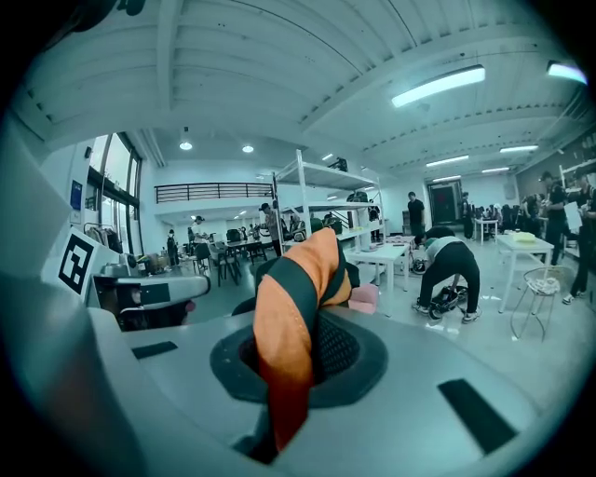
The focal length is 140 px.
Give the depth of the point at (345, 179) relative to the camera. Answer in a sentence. In camera coordinates, the point at (345, 179) has a depth of 2.08 m.
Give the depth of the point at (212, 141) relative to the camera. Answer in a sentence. In camera coordinates, the point at (212, 141) has a depth of 4.92 m.
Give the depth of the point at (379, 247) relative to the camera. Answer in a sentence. In camera coordinates, the point at (379, 247) has a depth of 1.90 m.
